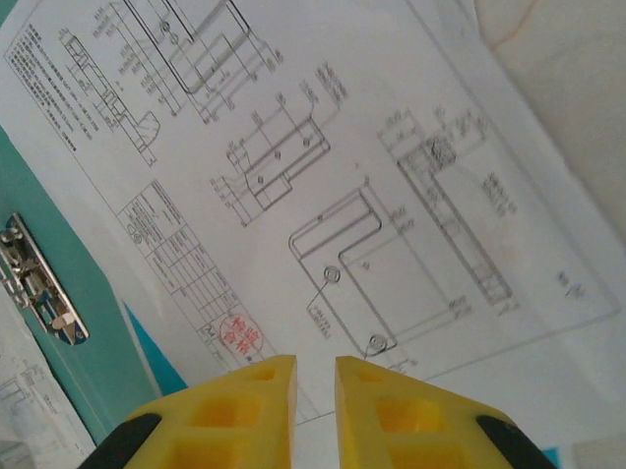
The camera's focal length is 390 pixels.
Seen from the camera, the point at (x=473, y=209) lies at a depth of 13.6 centimeters.
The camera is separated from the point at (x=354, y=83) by 14.1 centimeters.
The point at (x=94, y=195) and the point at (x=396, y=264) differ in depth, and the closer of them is the point at (x=396, y=264).
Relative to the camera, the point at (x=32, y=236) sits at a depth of 24.9 centimeters.
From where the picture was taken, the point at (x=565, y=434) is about 14.5 centimeters away.
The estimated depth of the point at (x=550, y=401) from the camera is 14.4 centimeters.
